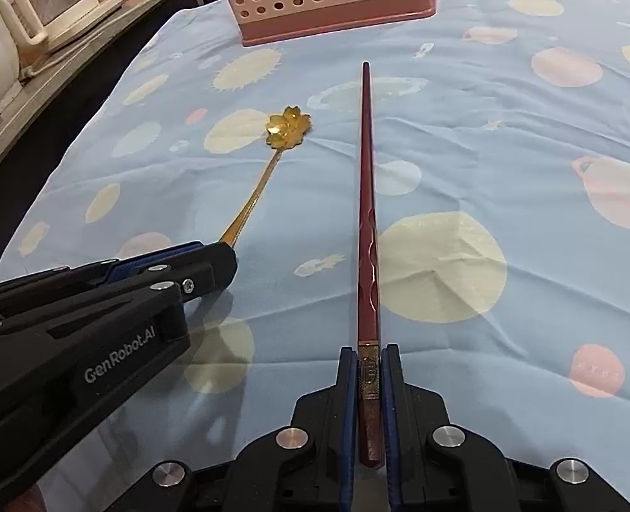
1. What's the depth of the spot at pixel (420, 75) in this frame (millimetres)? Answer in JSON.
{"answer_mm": 223}
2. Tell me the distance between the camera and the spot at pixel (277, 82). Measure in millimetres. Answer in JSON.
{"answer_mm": 271}
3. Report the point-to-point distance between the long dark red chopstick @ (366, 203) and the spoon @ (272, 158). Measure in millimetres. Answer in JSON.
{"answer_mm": 74}
